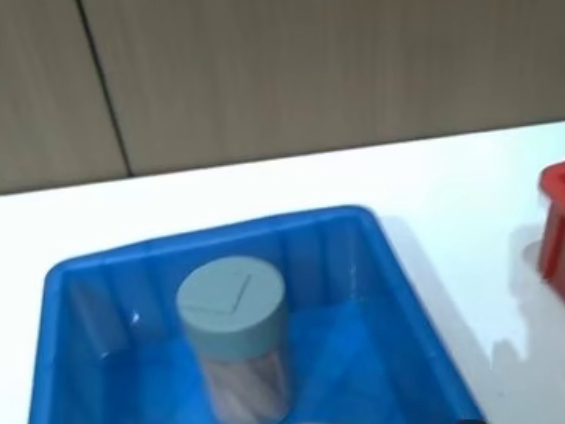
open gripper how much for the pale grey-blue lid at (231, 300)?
about 4.7 cm
